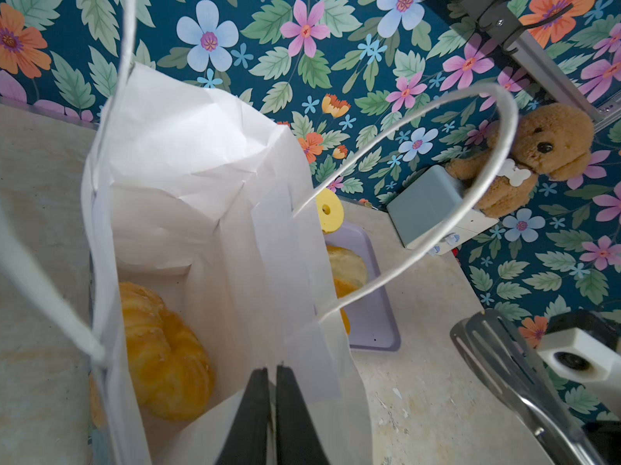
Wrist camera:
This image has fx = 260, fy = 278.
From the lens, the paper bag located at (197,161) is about 17.2 cm away.
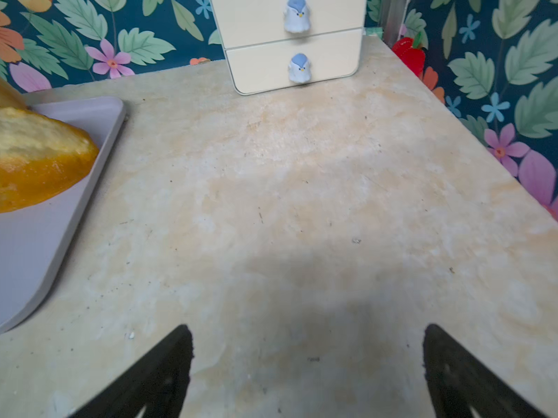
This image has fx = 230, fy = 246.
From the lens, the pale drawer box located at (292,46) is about 27.8 cm away.
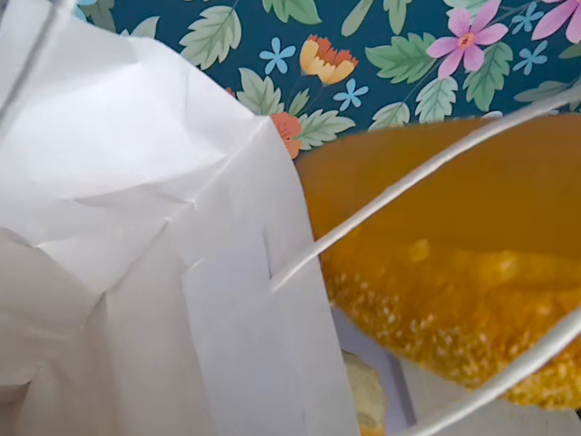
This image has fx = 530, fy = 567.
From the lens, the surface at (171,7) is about 46.8 cm away.
